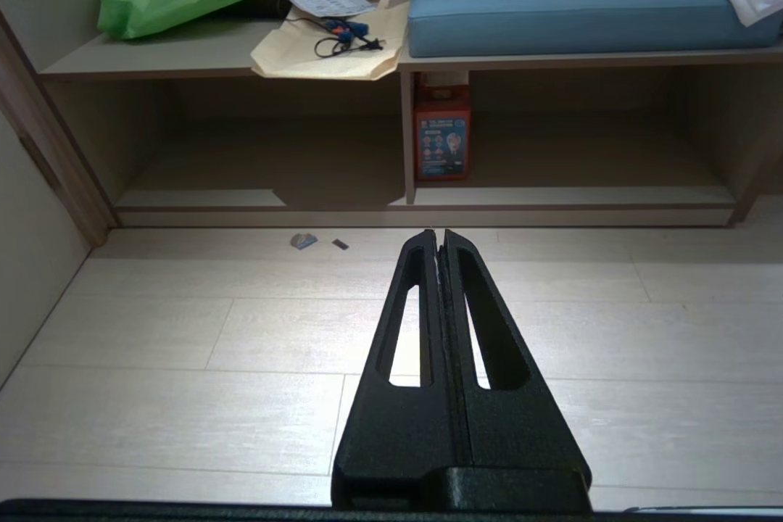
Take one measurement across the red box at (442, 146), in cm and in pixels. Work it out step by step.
True size ≈ 23.1 cm
Endpoints: (442, 87), (442, 180)
Size in pixels = 180 - 87 = 93 px
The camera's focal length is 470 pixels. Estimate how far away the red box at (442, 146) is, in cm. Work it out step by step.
Depth = focal length × true size / size in pixels = 470 × 23.1 / 93 = 116.7 cm
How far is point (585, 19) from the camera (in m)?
0.897
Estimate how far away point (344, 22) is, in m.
1.057
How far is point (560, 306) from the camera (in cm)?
101.3
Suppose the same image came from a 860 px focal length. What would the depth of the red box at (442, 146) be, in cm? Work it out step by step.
Depth = focal length × true size / size in pixels = 860 × 23.1 / 93 = 213.6 cm
